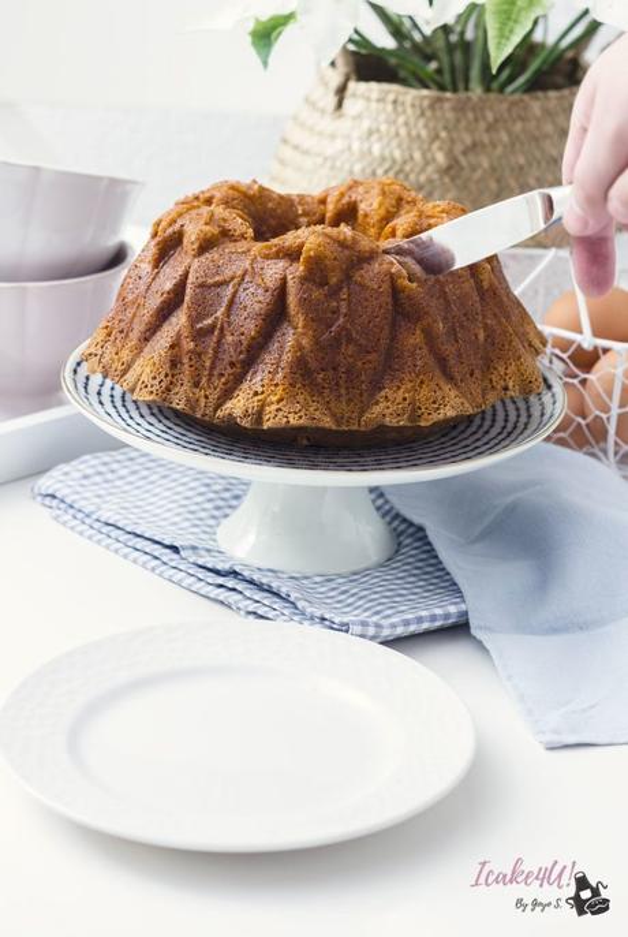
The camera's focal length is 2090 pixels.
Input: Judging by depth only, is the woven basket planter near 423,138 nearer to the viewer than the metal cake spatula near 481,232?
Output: no
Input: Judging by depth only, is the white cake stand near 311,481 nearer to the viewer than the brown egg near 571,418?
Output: yes
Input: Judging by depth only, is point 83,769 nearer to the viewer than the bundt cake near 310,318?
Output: yes
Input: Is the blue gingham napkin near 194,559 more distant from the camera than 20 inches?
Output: yes
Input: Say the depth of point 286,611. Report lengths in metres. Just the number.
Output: 1.128
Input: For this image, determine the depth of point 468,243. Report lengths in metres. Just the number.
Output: 1.131
